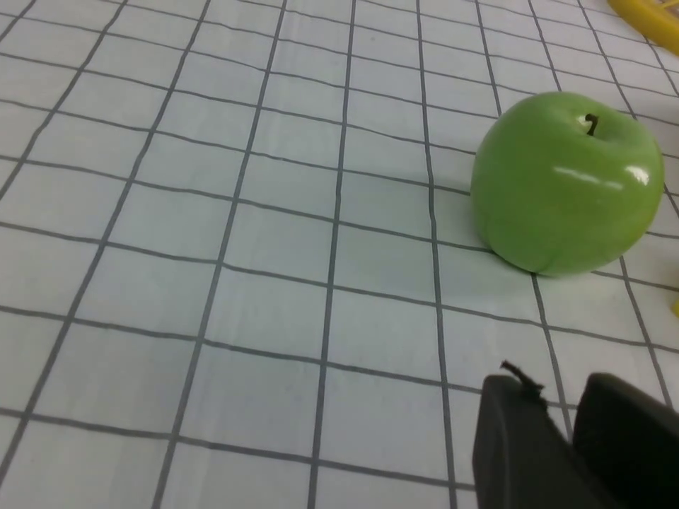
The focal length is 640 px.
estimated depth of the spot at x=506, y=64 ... 448 millimetres
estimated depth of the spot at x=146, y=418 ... 213 millimetres
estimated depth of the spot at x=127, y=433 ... 208 millimetres
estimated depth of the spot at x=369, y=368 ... 248 millimetres
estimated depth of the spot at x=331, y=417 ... 230 millimetres
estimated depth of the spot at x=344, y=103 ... 371 millimetres
